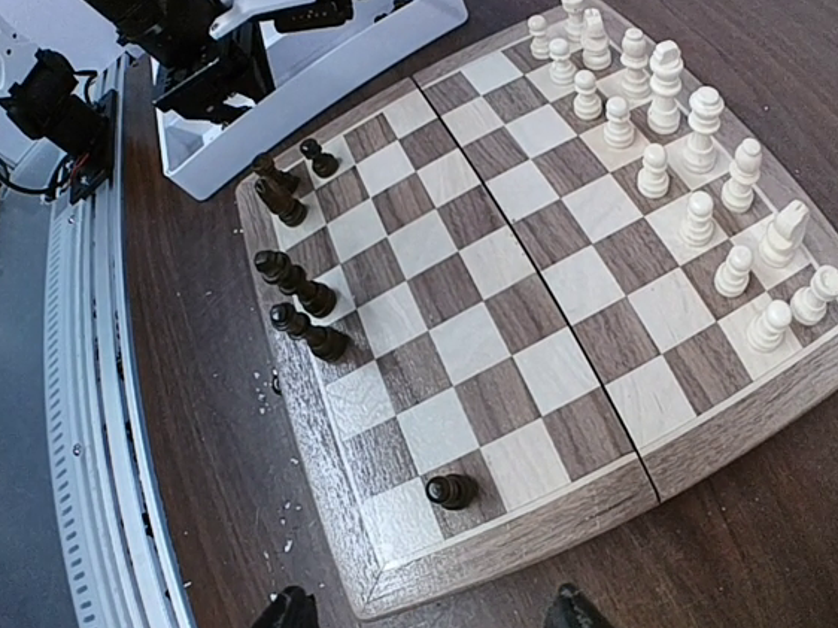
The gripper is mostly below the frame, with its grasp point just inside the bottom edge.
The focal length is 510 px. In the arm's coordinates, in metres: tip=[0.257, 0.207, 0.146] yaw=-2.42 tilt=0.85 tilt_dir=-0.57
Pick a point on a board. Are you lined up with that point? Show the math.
Board: pixel (550, 351)
Spot straight below the gripper: (514, 572)
Error right in the image ≈ 0.023 m
Error up in the image ≈ 0.091 m
Image right, in the arm's axes = (cos(yaw), sin(yaw)) = (cos(-2.42), sin(-2.42)) = (-0.751, -0.661)
Image up, in the arm's axes = (-sin(yaw), cos(yaw)) = (0.661, -0.751)
Move = error right × image right + error up × image up = 0.023 × (-0.751, -0.661) + 0.091 × (0.661, -0.751) = (0.043, -0.084) m
New position = tip + move = (0.257, 0.207) + (0.043, -0.084) = (0.300, 0.123) m
Distance to move = √(0.043² + (-0.084)²) = 0.094 m
Lined up (within 0.02 m)? 0.094 ≥ 0.02, so no
